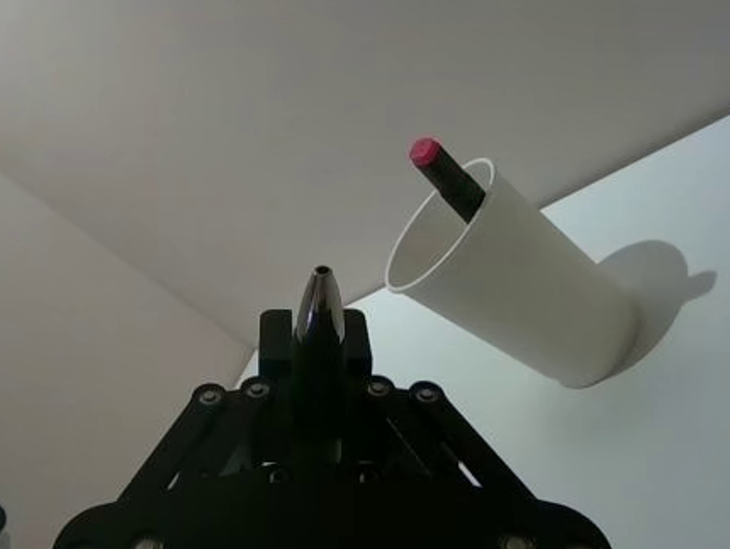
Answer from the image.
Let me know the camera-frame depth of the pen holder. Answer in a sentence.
It's roughly 32.2 centimeters from the lens.
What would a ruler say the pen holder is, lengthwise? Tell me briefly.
Probably 13.0 centimeters.
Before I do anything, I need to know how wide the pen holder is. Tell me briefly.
About 6.7 centimeters.
